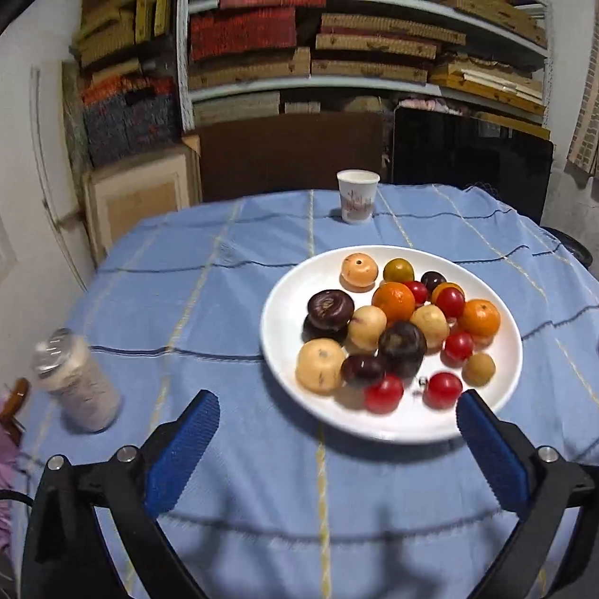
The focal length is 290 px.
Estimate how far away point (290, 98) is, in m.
1.039
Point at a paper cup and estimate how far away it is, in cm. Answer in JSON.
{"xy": [358, 185], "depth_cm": 44.1}
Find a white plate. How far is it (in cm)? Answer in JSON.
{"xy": [413, 422], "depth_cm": 21.6}
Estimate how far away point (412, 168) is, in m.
1.178
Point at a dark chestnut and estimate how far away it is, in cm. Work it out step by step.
Location: (329, 309)
Opposite edges: (307, 309), (354, 309)
Size in pixels = 354 − 307 = 47 px
Actual size ≈ 4.1 cm
Depth = focal length × actual size / size in pixels = 290 × 4.1 / 47 = 25.3 cm
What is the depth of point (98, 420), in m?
0.189
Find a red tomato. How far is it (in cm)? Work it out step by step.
Location: (382, 396)
Opposite edges: (367, 408), (402, 383)
Size in pixels = √((402 − 367)² + (408 − 383)²) = 43 px
Actual size ≈ 3.4 cm
Depth = focal length × actual size / size in pixels = 290 × 3.4 / 43 = 22.9 cm
